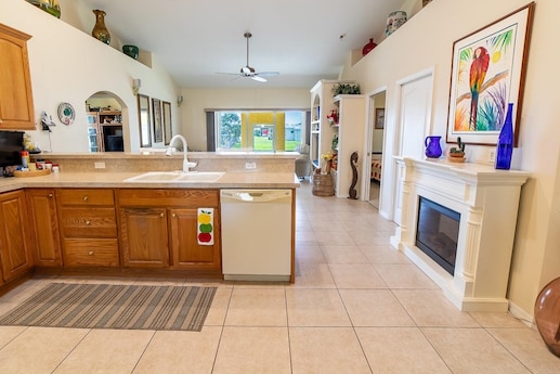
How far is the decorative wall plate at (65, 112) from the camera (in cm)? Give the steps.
Edge pixels: (66, 102), (66, 125)
True span ≈ 30.3 cm
Span in the image = 125 − 102 = 23 px
Focal length ≈ 260 px
Depth = focal length × true span ÷ span in the image = 260 × 30.3 ÷ 23 = 342.5 cm
